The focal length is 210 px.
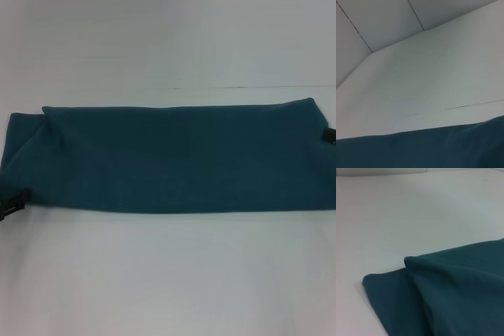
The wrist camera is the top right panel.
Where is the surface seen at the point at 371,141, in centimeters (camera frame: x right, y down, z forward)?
(-11.1, 13.1, 48.7)

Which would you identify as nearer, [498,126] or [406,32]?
[498,126]

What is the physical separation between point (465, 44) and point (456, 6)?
1.018 ft

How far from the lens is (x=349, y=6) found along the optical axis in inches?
42.04

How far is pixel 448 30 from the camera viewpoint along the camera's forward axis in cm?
84.1

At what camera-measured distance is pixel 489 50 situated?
550 mm

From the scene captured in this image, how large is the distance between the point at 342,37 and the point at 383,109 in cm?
65.0

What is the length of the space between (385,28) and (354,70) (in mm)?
268

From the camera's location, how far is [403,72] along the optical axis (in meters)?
0.731

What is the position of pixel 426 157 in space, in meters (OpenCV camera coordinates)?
(0.011, 0.123, 0.360)

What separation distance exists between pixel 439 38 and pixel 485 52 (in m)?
0.310

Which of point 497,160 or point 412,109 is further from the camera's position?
point 412,109

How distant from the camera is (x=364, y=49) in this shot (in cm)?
118.8

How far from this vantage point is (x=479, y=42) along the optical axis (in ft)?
2.025

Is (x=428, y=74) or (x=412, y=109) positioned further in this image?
(x=428, y=74)

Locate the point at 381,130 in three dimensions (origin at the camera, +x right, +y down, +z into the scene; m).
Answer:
(-0.094, 0.111, 0.509)

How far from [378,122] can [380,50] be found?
0.708 metres

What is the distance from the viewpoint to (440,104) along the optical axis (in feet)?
1.528

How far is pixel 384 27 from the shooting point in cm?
107.9

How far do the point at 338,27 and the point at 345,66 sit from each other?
0.646 feet

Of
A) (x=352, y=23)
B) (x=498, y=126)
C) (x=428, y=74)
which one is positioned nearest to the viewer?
(x=498, y=126)

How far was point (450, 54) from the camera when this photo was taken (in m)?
0.652

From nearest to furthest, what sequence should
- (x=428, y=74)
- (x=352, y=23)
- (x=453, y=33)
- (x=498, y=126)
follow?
(x=498, y=126) → (x=428, y=74) → (x=453, y=33) → (x=352, y=23)
